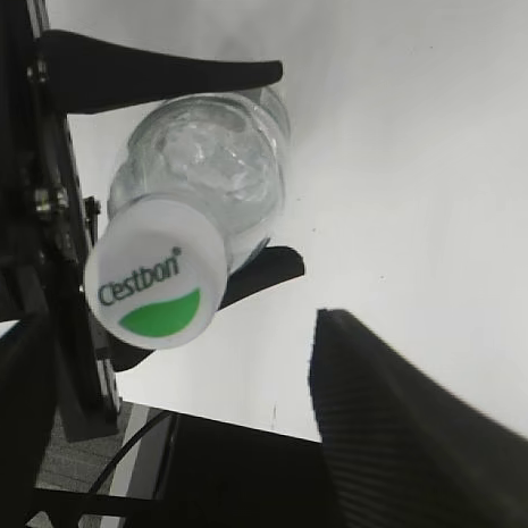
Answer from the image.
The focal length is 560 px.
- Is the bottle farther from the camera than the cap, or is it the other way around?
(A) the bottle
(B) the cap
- A
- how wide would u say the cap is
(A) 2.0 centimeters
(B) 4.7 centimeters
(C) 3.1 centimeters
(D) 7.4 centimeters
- C
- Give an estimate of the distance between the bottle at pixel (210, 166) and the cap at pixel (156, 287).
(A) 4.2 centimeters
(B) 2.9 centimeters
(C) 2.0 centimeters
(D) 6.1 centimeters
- D
